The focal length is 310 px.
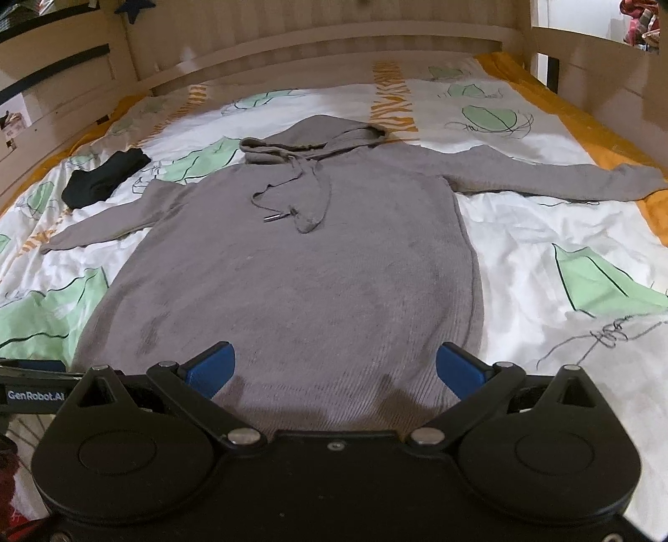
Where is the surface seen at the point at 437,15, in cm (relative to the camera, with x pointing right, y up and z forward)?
(40.7, 105.9, 88.9)

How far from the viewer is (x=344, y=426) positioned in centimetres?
18.7

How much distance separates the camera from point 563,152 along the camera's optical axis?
0.421m

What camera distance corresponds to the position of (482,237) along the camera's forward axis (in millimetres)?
295

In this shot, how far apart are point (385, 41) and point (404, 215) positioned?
113.3 cm

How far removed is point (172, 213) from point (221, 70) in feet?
3.825

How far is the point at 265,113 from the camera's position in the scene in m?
0.772

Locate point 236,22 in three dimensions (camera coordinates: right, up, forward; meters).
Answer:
(-0.455, 1.130, 0.995)

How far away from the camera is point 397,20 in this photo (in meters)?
0.928

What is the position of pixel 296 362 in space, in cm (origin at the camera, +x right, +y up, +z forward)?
(-3.1, -6.8, 22.9)

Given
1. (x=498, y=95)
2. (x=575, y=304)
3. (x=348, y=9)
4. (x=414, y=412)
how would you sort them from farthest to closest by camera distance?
1. (x=348, y=9)
2. (x=498, y=95)
3. (x=575, y=304)
4. (x=414, y=412)

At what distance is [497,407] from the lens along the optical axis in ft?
0.214

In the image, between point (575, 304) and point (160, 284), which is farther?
point (160, 284)

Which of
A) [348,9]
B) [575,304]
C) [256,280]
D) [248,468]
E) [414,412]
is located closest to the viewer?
[248,468]

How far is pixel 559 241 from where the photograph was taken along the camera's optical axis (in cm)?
26.7

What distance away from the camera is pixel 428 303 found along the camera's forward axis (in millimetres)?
242

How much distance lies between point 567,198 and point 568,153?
0.182m

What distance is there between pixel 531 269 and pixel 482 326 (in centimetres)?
8.6

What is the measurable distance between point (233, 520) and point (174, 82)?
1729 millimetres

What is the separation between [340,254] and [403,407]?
16.8cm

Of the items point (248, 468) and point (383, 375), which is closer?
point (248, 468)

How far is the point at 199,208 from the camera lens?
0.435 m

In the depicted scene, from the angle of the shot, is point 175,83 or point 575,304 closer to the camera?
point 575,304
